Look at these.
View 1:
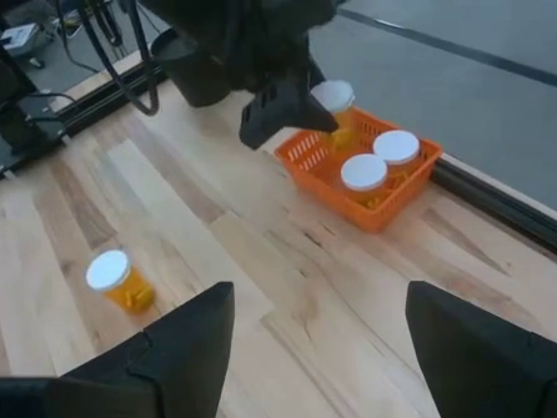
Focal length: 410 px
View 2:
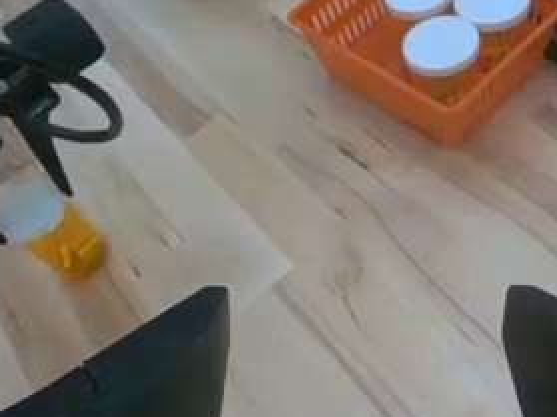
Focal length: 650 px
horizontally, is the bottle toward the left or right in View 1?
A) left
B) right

A

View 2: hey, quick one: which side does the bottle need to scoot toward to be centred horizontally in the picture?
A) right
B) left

B

